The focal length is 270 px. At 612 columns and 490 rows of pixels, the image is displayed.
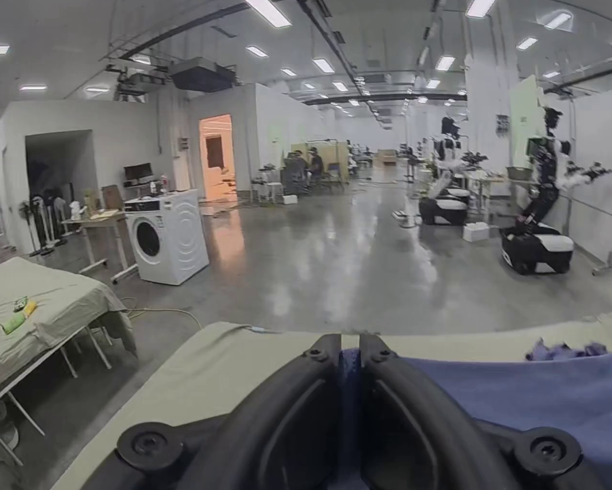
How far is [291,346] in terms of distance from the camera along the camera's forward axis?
3.146 ft

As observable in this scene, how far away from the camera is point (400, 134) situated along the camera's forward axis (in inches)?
255.30

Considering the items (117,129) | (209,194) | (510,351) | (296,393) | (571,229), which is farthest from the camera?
(209,194)

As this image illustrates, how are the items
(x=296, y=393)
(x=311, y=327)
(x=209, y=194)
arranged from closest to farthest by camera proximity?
(x=296, y=393) → (x=311, y=327) → (x=209, y=194)

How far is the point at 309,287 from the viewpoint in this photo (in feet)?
8.001

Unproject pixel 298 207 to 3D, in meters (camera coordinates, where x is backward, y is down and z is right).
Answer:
(-5.799, -0.795, -0.161)

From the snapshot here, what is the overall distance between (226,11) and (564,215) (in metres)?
5.906

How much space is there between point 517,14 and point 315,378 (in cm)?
806.4

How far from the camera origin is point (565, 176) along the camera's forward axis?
5.153ft

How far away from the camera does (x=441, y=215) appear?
355.8 cm

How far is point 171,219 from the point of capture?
2396 millimetres

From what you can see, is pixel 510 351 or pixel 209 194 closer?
pixel 510 351

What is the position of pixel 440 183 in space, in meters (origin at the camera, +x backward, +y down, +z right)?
(-3.581, -0.882, 1.938)

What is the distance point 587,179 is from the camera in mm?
1422

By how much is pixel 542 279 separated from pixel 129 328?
3180mm

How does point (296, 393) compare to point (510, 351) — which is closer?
point (296, 393)

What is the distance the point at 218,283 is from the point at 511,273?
281.1 cm

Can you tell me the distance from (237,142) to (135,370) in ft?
20.850

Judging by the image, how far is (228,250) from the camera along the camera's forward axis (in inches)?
139.70

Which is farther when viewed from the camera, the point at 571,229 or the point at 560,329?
the point at 571,229

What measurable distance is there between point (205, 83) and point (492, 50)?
689.5 centimetres

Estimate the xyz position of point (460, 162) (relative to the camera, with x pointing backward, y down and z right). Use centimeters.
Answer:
(-327.3, -114.0, 213.0)

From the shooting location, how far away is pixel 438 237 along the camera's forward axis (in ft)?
10.522
